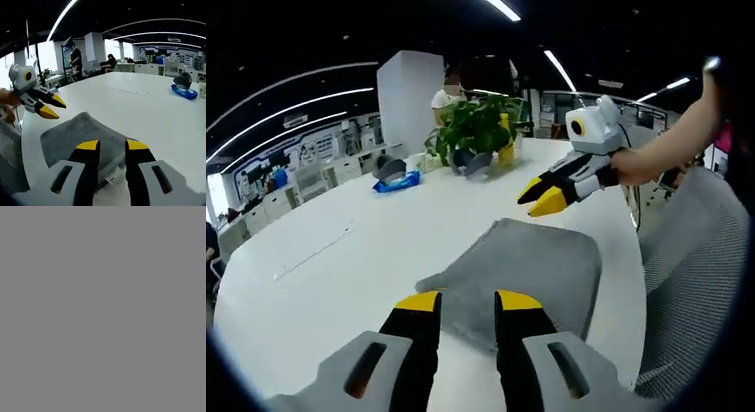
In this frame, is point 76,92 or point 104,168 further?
point 76,92

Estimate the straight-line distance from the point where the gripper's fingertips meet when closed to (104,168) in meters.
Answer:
0.081

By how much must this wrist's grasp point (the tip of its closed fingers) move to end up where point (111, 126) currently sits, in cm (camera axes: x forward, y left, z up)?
(13.5, -0.5, -1.9)

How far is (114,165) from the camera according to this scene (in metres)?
0.146

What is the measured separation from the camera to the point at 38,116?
1.216 feet

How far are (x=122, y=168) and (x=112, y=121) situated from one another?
16.0 cm

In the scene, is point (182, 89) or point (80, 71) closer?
point (182, 89)

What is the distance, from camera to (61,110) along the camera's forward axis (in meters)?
0.408

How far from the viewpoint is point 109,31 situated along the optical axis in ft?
12.384

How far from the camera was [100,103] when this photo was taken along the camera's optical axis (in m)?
0.406

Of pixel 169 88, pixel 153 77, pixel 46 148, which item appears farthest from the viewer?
pixel 153 77

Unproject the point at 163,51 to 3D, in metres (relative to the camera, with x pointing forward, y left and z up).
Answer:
(4.040, -3.709, 3.230)

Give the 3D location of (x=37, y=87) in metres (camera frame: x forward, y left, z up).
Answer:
(0.220, 0.198, 0.043)

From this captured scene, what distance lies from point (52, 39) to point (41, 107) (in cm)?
515.5

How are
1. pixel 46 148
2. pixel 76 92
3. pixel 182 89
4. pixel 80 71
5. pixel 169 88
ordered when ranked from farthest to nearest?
pixel 80 71 → pixel 76 92 → pixel 169 88 → pixel 182 89 → pixel 46 148

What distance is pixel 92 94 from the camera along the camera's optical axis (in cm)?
52.7

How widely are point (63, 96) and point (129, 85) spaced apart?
465 millimetres

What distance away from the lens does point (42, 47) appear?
3075 millimetres

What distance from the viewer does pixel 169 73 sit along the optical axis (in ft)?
6.252

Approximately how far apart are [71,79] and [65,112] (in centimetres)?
218.6

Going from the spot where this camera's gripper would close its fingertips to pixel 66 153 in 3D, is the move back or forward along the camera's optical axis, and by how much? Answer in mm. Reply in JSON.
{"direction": "forward", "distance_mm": 42}

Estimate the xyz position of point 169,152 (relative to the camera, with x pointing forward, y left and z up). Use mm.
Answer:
(140, -145, -113)

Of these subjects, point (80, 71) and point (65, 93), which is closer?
point (65, 93)

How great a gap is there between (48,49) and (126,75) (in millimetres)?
4535

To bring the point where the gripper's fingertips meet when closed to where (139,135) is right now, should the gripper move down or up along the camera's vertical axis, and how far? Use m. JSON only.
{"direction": "down", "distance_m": 0.036}

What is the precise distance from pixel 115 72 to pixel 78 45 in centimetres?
432.0

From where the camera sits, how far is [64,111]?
1.277 feet
